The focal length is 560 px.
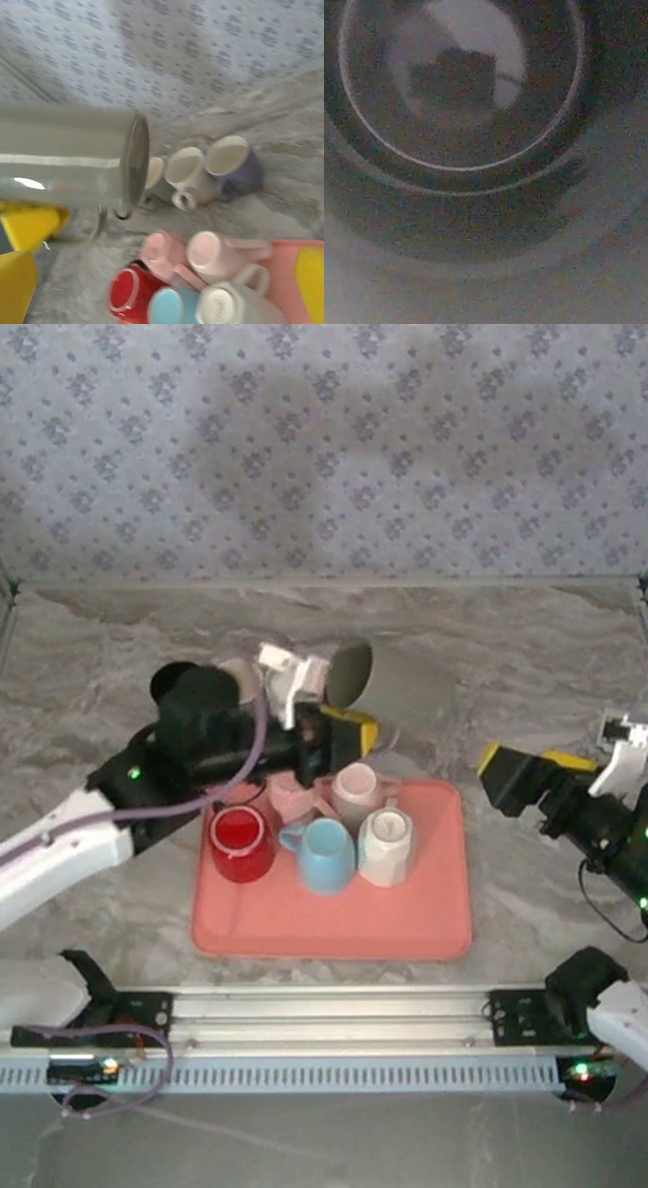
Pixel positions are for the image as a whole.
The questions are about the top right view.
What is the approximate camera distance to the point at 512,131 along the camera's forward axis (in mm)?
141

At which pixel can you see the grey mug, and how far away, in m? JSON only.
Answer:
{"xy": [455, 54], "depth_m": 0.138}

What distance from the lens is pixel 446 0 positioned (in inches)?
5.29

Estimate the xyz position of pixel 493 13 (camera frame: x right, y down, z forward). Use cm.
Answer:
(0.2, -3.7, 13.6)

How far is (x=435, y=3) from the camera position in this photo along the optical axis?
0.13 metres

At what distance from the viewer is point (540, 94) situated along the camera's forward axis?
0.14 metres

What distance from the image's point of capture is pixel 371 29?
133 millimetres

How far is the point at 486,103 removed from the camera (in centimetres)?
14.1

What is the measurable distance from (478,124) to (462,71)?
14mm

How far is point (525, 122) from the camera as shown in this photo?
0.14 meters

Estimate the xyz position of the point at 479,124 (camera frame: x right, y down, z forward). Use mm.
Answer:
(-2, -10, 142)

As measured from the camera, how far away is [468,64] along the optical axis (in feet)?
0.46
